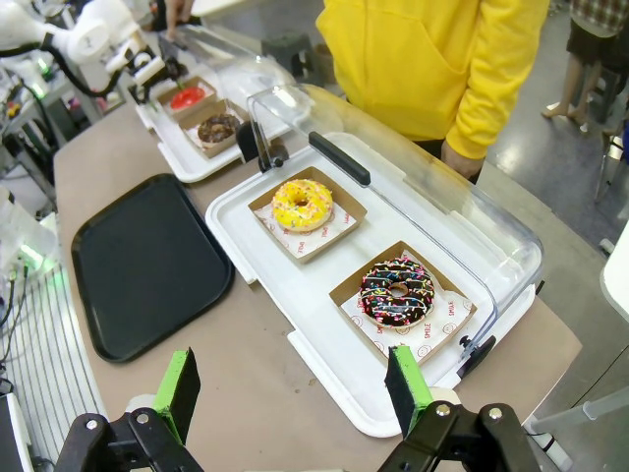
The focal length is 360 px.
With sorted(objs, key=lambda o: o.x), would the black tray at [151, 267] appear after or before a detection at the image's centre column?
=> before
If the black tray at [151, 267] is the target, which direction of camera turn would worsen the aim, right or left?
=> right
